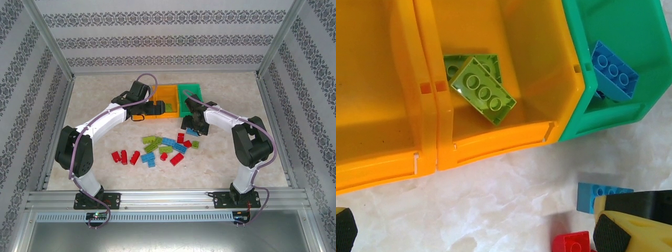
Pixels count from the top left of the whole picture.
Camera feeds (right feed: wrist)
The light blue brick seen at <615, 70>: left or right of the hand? right
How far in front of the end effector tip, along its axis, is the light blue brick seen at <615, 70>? 0.186 meters
